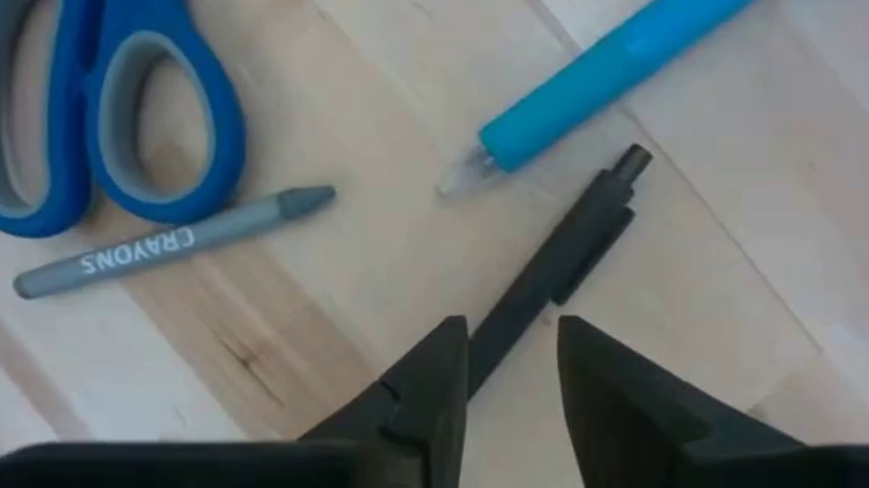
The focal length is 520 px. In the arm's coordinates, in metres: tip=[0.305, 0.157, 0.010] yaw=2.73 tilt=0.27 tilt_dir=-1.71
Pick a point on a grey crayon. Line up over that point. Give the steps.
Grey crayon: at (177, 245)
Where the gripper would land: (512, 315)
Error right in the picture ≈ -0.086 m
Error up in the picture ≈ 0.016 m
Picture right, in the arm's axes = (cos(yaw), sin(yaw)) = (cos(2.73), sin(2.73)) = (-0.916, 0.400)
Picture up, in the arm's axes = (-sin(yaw), cos(yaw)) = (-0.400, -0.916)
Move = error right × picture right + error up × picture up = -0.086 × (-0.916, 0.400) + 0.016 × (-0.400, -0.916) = (0.072, -0.049) m
New position = tip + move = (0.305, 0.157) + (0.072, -0.049) = (0.377, 0.108) m
Distance to move = √(0.072² + (-0.049)²) = 0.087 m
Lined up to begin with (within 0.02 m)? 0.087 ≥ 0.02, so no
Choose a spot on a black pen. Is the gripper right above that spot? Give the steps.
Black pen: at (566, 253)
Where the gripper would land: (512, 315)
Error right in the picture ≈ 0.013 m
Error up in the picture ≈ 0.015 m
Picture right, in the arm's axes = (cos(yaw), sin(yaw)) = (cos(2.73), sin(2.73)) = (-0.916, 0.400)
Picture up, in the arm's axes = (-sin(yaw), cos(yaw)) = (-0.400, -0.916)
Move = error right × picture right + error up × picture up = 0.013 × (-0.916, 0.400) + 0.015 × (-0.400, -0.916) = (-0.018, -0.009) m
New position = tip + move = (0.305, 0.157) + (-0.018, -0.009) = (0.287, 0.148) m
Distance to move = √((-0.018)² + (-0.009)²) = 0.02012 m
Lined up (within 0.02 m)? 0.02012 ≥ 0.02, so no
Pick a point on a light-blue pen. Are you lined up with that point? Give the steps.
Light-blue pen: at (621, 54)
Where the gripper would land: (512, 315)
Error right in the picture ≈ 0.024 m
Error up in the picture ≈ 0.062 m
Picture right, in the arm's axes = (cos(yaw), sin(yaw)) = (cos(2.73), sin(2.73)) = (-0.916, 0.400)
Picture up, in the arm's axes = (-sin(yaw), cos(yaw)) = (-0.400, -0.916)
Move = error right × picture right + error up × picture up = 0.024 × (-0.916, 0.400) + 0.062 × (-0.400, -0.916) = (-0.047, -0.047) m
New position = tip + move = (0.305, 0.157) + (-0.047, -0.047) = (0.258, 0.110) m
Distance to move = √((-0.047)² + (-0.047)²) = 0.066 m
Lined up (within 0.02 m)? 0.066 ≥ 0.02, so no
